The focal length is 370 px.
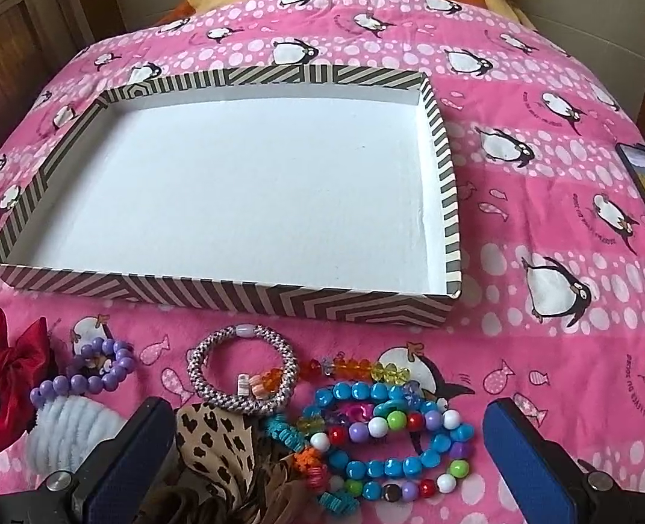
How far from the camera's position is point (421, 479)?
151mm

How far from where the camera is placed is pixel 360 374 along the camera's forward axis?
181 millimetres

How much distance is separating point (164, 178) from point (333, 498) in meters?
0.257

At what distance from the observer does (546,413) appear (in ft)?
0.536

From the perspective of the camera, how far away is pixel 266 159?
28.0 centimetres

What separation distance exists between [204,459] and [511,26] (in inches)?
23.24

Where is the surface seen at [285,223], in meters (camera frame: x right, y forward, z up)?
(-0.024, 0.242, 0.025)

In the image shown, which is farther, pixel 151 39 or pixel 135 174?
pixel 151 39

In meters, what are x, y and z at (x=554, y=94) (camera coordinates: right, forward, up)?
(0.253, 0.321, 0.192)

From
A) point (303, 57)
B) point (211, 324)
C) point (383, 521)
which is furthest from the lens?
point (303, 57)

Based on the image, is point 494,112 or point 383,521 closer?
point 383,521

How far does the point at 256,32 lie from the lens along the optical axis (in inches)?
15.77

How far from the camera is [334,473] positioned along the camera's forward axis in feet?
0.502

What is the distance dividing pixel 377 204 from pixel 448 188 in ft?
0.171

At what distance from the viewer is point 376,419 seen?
0.156 meters

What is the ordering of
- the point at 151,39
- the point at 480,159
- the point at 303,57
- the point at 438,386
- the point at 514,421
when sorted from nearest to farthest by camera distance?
1. the point at 514,421
2. the point at 438,386
3. the point at 480,159
4. the point at 303,57
5. the point at 151,39

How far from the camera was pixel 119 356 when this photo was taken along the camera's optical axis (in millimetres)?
185

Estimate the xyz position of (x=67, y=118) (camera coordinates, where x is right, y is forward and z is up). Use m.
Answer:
(-0.320, 0.363, 0.190)

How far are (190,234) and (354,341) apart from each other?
13.2 cm

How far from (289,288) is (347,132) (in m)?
0.174

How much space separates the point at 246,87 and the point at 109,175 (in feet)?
0.489

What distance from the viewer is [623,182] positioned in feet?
0.876

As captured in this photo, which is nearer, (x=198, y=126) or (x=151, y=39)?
(x=198, y=126)
